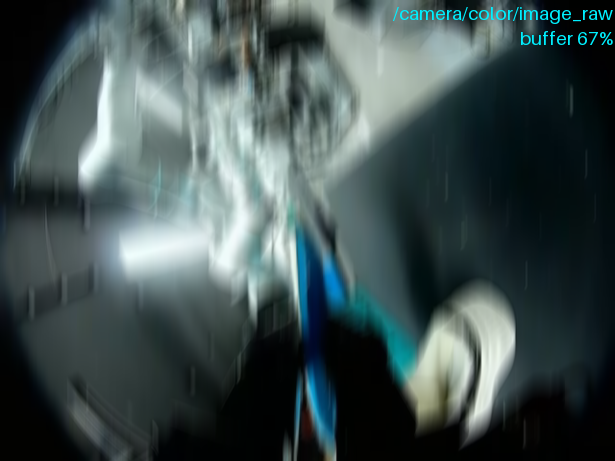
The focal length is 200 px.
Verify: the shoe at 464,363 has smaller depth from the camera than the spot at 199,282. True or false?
true
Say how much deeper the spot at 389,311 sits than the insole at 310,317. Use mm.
around 328 mm
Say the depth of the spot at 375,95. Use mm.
around 1168 mm
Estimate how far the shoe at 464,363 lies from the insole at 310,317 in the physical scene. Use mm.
around 127 mm
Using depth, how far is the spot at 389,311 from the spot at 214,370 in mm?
around 3838 mm
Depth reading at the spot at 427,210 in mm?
around 175 mm
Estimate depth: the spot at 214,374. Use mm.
around 2722 mm
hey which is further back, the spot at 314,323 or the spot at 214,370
the spot at 214,370
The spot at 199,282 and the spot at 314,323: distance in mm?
around 4235 mm
